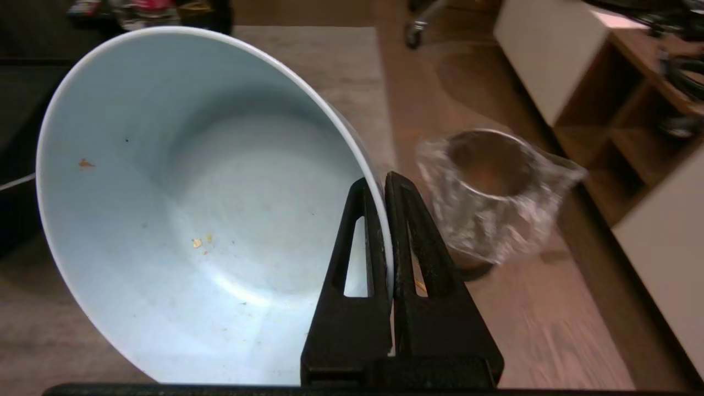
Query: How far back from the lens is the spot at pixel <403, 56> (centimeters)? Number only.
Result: 153.1
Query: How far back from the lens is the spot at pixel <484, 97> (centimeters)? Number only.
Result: 136.0
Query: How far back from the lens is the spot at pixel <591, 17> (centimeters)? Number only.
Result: 87.6
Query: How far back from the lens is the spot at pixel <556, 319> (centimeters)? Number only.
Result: 81.5
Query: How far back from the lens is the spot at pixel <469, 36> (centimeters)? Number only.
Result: 164.1
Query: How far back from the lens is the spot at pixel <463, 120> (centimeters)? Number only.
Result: 127.2
